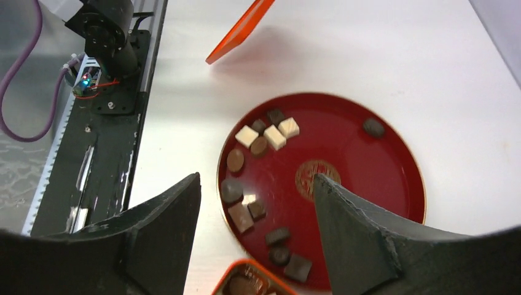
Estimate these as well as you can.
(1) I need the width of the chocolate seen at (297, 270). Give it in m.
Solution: ~0.028 meters
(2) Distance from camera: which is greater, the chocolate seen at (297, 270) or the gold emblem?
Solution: the gold emblem
